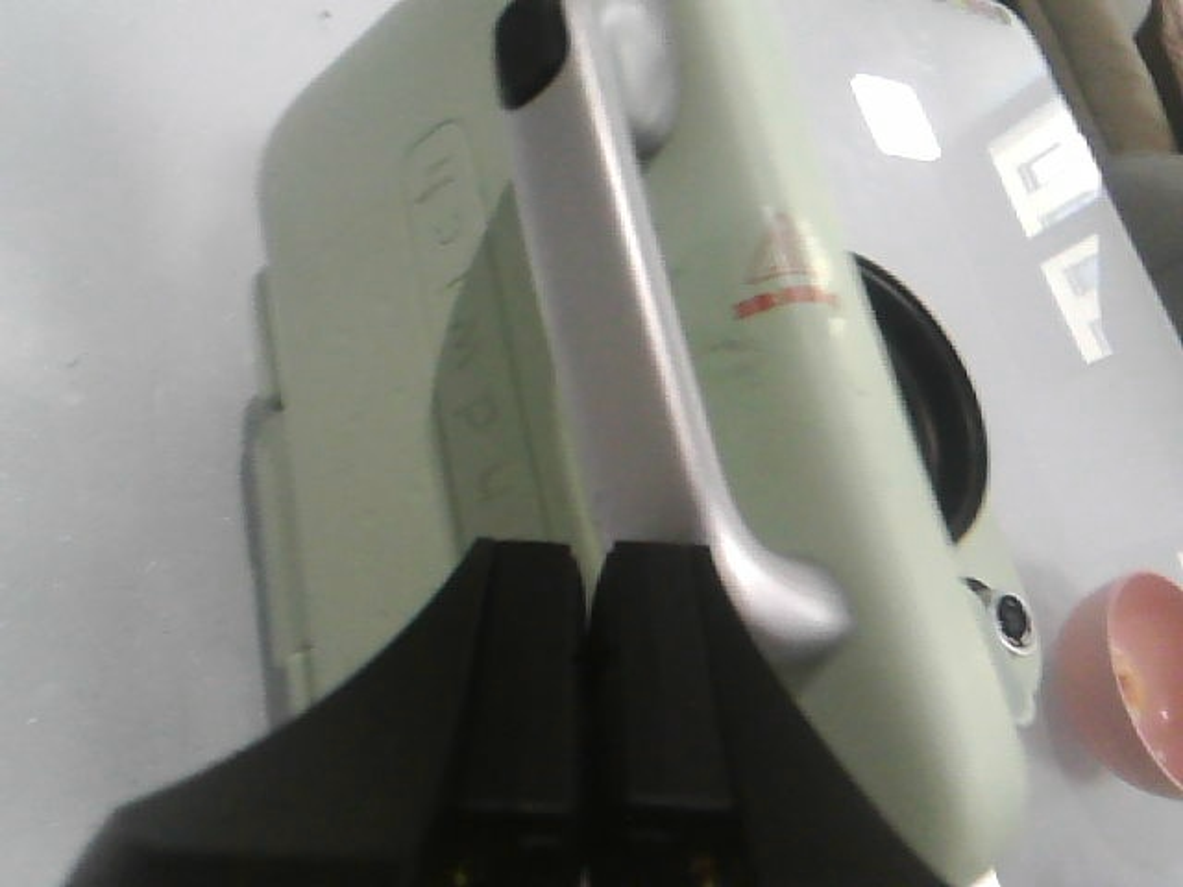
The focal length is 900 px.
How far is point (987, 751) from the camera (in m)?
0.160
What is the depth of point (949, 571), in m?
0.172
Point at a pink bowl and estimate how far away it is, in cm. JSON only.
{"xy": [1098, 679], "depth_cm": 50.3}
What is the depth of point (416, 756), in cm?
7.2
